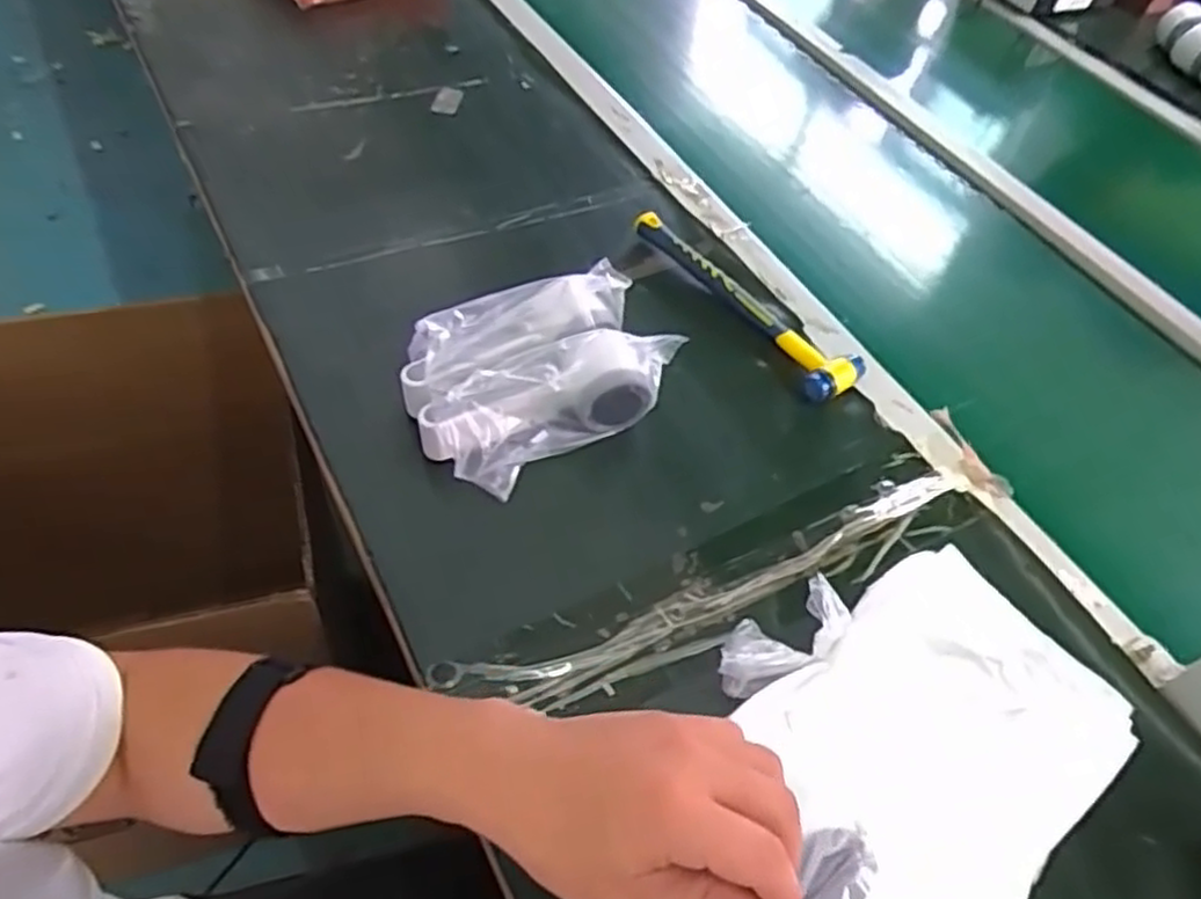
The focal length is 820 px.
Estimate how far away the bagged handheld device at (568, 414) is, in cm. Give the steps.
Opposite edges: (454, 476), (687, 338)
True size across the line of sight ≈ 19.1 cm
Size in the image = √((687 - 454)² + (476 - 338)²) = 271 px
Distance = focal length × true size / size in the image = 820 × 19.1 / 271 = 57.8 cm
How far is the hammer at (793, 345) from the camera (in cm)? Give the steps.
Opposite edges: (634, 226), (857, 383)
True size across the line of sight ≈ 23.4 cm
Size in the image = √((857 - 634)² + (383 - 226)²) = 273 px
Distance = focal length × true size / size in the image = 820 × 23.4 / 273 = 70.3 cm
